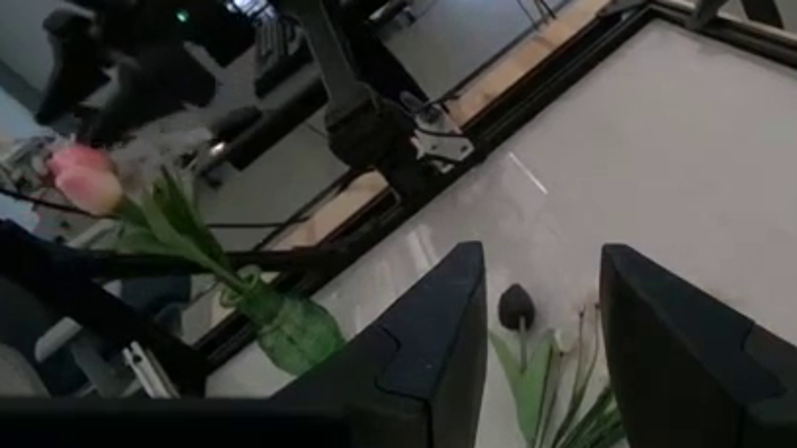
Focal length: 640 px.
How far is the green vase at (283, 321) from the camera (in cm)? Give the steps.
Real size ~ 6.3 cm
Opposite edges: (257, 339), (312, 302)
Size in the image = sqrt((312 - 257)**2 + (339 - 302)**2) = 66 px
Distance = focal length * real size / size in the image = 640 * 6.3 / 66 = 61.1 cm
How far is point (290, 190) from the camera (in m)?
3.268
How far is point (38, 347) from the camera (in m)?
1.637
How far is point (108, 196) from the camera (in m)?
0.471
